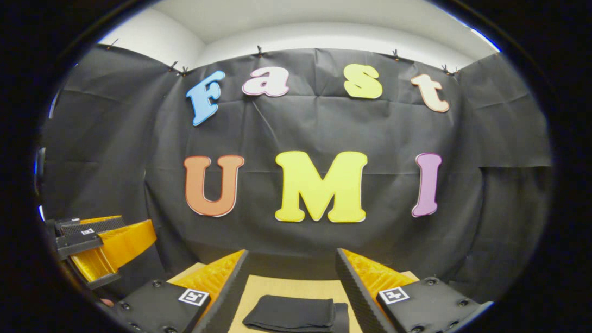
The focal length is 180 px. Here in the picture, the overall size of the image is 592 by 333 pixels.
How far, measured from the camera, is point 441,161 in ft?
2.207

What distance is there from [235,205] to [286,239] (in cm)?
26.6

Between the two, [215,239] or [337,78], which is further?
[337,78]

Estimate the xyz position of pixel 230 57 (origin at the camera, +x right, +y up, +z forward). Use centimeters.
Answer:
(-40.9, 80.9, 87.5)

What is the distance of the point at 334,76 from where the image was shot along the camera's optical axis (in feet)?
2.661

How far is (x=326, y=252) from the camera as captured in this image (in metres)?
0.647

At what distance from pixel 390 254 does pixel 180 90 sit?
1.445 metres

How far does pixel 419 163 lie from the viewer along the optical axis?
0.673 meters

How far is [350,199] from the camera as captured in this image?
0.676m

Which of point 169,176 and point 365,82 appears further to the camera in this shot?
point 365,82

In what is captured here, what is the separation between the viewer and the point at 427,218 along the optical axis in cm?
63.1

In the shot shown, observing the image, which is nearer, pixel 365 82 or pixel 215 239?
pixel 215 239

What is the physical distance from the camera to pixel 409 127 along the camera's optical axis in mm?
725

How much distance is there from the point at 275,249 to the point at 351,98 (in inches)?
33.79

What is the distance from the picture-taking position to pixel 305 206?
2.283ft

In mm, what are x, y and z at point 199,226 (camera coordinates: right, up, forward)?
(-437, -297, 666)

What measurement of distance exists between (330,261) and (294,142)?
60.3cm
